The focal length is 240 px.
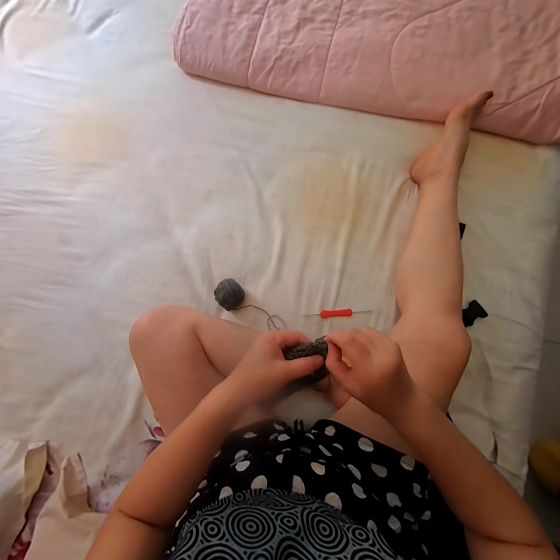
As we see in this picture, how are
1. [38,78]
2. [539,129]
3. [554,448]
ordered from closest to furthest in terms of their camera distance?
[539,129], [38,78], [554,448]

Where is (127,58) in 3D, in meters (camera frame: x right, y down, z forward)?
(-0.384, -0.559, 0.605)

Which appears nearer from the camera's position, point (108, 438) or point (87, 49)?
point (108, 438)

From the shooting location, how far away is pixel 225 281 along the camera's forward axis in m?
0.489

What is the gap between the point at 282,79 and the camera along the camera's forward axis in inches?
22.14

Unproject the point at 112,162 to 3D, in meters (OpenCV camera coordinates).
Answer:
(-0.388, -0.272, 0.555)

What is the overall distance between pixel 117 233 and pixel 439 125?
764 mm

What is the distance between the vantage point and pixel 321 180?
548 mm

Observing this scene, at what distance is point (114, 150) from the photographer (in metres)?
0.561

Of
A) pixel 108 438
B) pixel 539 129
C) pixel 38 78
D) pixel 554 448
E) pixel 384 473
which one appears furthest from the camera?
pixel 554 448

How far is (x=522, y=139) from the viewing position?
21.76 inches

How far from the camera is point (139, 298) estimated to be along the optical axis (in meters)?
0.520

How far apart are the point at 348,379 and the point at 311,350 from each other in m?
0.049

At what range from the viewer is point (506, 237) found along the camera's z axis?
1.645 feet

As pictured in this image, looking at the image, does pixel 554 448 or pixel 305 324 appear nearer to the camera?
pixel 305 324

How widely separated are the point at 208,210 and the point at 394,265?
429 mm

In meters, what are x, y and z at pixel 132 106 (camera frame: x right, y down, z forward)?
(-0.362, -0.425, 0.587)

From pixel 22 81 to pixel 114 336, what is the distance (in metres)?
0.691

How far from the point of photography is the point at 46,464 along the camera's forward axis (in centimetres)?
45.7

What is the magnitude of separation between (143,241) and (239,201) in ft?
0.764

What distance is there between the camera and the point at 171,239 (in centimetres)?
54.5

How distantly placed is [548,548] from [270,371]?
1.056ft
